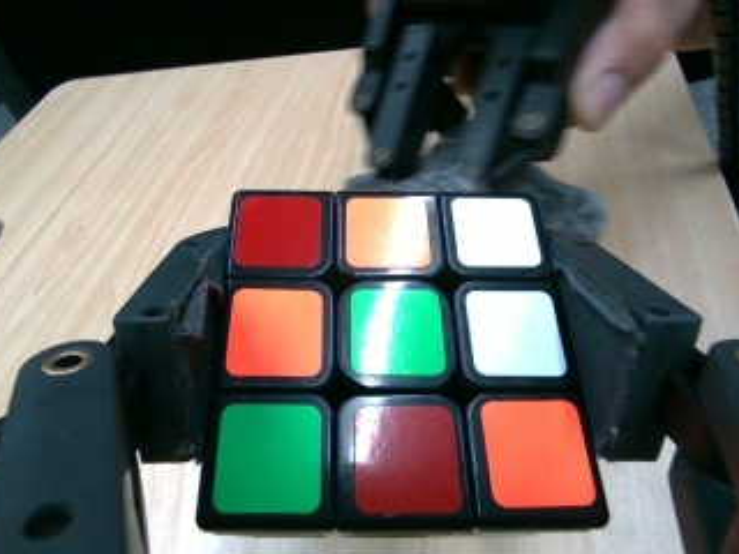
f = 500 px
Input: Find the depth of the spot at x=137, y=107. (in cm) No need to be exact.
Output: Approximately 48 centimeters.
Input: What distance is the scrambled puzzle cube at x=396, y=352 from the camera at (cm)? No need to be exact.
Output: Depth: 9 centimeters.
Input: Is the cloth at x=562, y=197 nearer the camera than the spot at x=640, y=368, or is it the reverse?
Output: The nearer one is the spot at x=640, y=368.
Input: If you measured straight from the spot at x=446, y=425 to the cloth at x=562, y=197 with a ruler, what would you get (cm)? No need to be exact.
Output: Just about 13 centimeters.
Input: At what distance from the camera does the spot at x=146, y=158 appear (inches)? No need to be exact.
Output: Estimated at 16 inches.
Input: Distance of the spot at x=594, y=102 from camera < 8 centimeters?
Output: No
